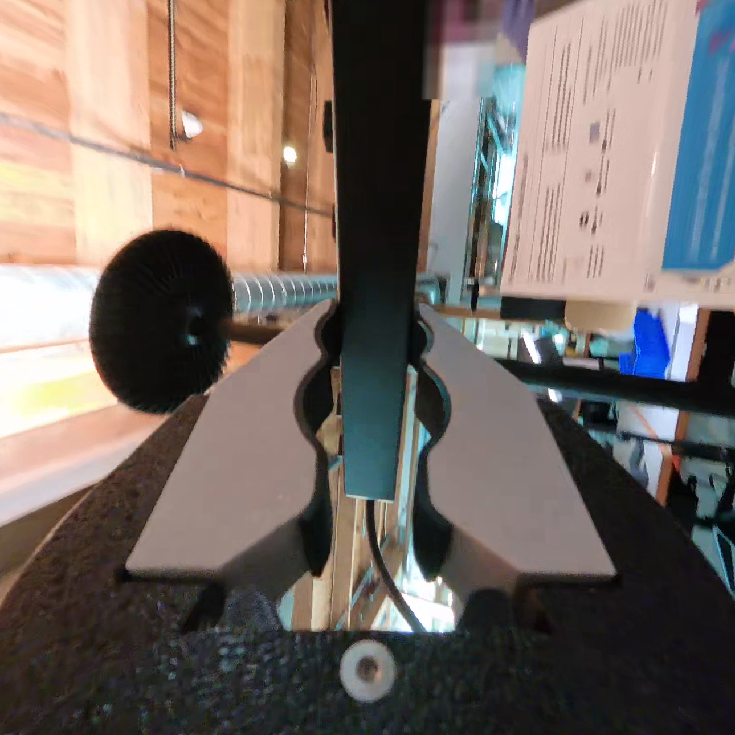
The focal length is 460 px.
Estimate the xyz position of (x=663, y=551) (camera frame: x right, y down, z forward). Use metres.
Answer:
(0.043, 0.026, 0.067)

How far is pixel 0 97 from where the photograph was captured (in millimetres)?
1967

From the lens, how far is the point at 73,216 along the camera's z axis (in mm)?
2361

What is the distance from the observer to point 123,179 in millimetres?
2238

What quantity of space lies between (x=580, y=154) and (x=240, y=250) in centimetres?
334.1

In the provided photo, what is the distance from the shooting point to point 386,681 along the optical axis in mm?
52

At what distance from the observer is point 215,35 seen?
10.080 feet

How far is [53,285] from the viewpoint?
4.986 ft

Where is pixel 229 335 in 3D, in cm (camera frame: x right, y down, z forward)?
(-28.4, -7.0, 94.7)

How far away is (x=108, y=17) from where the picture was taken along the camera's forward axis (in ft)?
6.826

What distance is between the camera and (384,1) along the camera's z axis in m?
0.081

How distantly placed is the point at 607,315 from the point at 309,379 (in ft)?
5.391

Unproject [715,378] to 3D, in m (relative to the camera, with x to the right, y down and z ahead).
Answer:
(1.109, 0.028, 1.455)

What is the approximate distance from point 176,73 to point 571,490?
3.532 meters

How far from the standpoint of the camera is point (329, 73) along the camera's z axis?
423.5 cm
